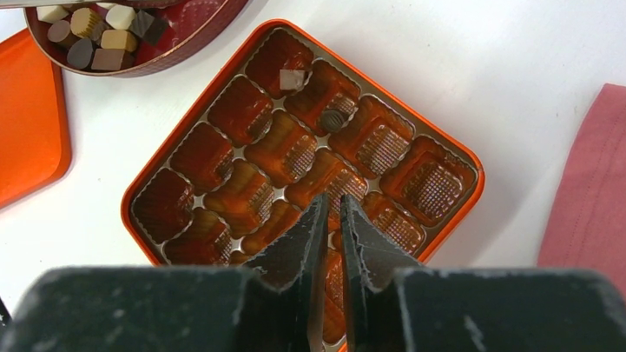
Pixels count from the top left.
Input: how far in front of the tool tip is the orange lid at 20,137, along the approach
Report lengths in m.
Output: 0.179 m
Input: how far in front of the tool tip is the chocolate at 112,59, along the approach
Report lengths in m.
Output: 0.211 m
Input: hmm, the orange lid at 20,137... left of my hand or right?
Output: left
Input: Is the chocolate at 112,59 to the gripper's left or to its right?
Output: left
